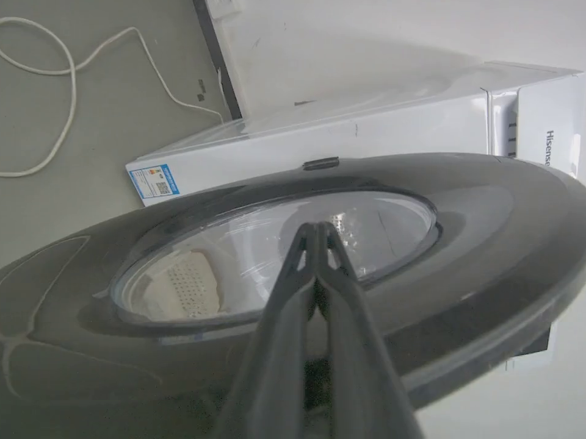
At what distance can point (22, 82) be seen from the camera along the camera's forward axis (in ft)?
1.748

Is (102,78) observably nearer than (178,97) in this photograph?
Yes

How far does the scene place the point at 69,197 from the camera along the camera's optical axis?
1.936 feet

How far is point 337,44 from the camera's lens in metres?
0.957

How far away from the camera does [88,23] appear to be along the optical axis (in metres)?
0.640

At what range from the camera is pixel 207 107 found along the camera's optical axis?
951 millimetres

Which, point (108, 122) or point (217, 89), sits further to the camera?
point (217, 89)

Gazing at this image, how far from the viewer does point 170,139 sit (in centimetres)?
81.5

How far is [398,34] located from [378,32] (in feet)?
0.203

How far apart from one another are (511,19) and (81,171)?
3.890ft

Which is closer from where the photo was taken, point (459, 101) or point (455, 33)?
point (459, 101)

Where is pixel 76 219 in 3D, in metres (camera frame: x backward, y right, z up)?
(-0.597, -0.410, 0.001)

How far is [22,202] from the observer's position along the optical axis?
0.525m

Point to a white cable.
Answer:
[74, 91]

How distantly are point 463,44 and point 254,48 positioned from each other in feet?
2.268

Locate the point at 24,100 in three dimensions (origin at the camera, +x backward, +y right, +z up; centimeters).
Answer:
(-53.3, -46.5, 20.6)

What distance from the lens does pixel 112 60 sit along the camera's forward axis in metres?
0.684

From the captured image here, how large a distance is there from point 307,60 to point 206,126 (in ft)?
1.363
